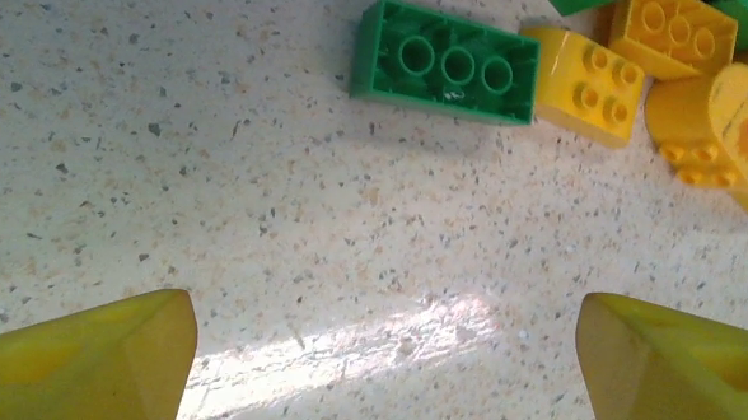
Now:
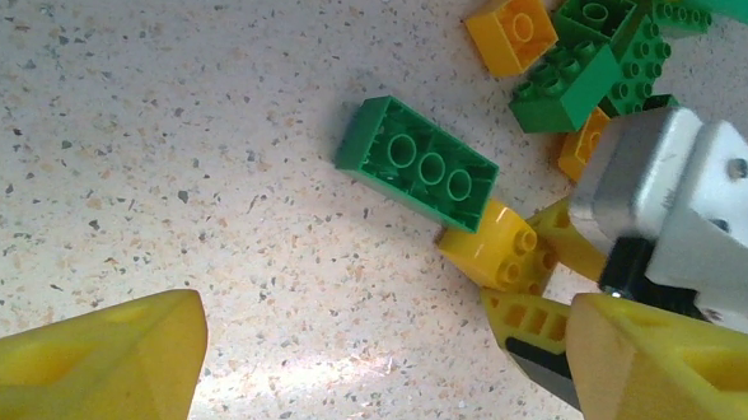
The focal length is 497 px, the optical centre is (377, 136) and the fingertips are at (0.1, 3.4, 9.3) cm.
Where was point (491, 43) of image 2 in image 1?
out of view
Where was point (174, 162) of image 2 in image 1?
[138, 93]
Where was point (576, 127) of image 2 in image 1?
out of view
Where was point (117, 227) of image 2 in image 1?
[87, 168]
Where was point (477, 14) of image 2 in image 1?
out of view
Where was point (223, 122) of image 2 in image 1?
[186, 44]
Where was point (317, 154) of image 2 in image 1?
[302, 68]
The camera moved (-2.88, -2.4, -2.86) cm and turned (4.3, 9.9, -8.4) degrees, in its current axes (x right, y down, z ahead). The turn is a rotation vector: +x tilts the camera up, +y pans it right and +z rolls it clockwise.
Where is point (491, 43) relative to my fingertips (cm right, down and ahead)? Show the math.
Same point in image 1: out of view, so can't triangulate
Depth by eye ~ 22.6 cm
Right of the camera = (x - centre x) * depth / focal length = (491 - 377) * 22.6 / 497 = 5.2 cm
Down from the camera = (y - centre y) * depth / focal length = (43 - 136) * 22.6 / 497 = -4.2 cm
Offset = (right, down, depth) - fingertips = (5.2, -4.2, 22.6) - (0.1, 3.4, 9.3) = (5.1, -7.6, 13.3) cm
Would the fingertips close on that exact spot? no
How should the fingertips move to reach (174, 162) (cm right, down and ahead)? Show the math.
Same point in image 1: (138, 93)
Lens distortion: small
Without the rotation = (138, 93) rotated by (-4.3, -9.9, 8.4) degrees = (31, 83)
Disparity in x = 31 - 174 = -143 px
Pixels from centre = 31 - 377 = -346 px
Depth = (focal length * move right - pixels from centre * move ahead) / disparity = (497 * (-2.88) - (-346) * (-2.86)) / (-143) = (-1431.36 - 989.56) / (-143) = -2420.92 / (-143) = 16.9 cm
Right of the camera = (x - centre x) * depth / focal length = (174 - 377) * 16.9 / 497 = -6.9 cm
Down from the camera = (y - centre y) * depth / focal length = (162 - 136) * 16.9 / 497 = 0.9 cm
Offset = (right, down, depth) - fingertips = (-6.9, 0.9, 16.9) - (0.1, 3.4, 9.3) = (-7.0, -2.5, 7.6) cm
Would the fingertips close on that exact spot? no
